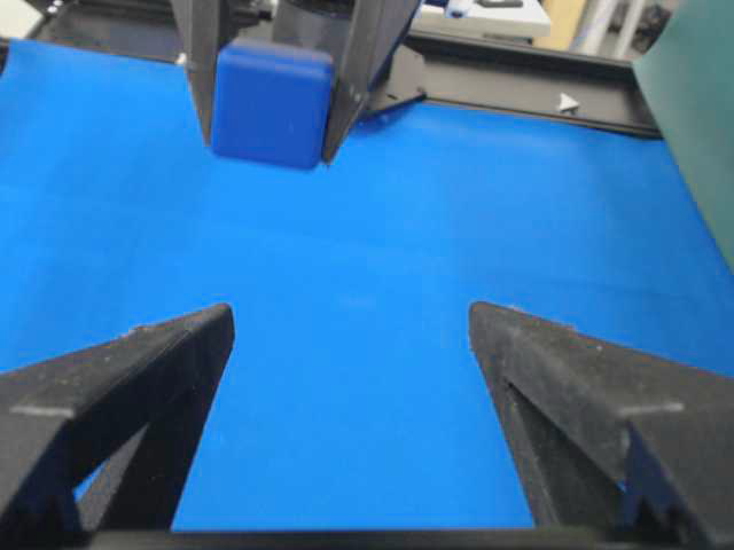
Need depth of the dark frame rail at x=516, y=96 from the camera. 82.1 cm
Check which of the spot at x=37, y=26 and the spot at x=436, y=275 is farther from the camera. the spot at x=37, y=26
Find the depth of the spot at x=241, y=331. 49.8 cm
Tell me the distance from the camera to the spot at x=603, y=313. 57.2 cm
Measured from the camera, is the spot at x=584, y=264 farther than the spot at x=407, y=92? no
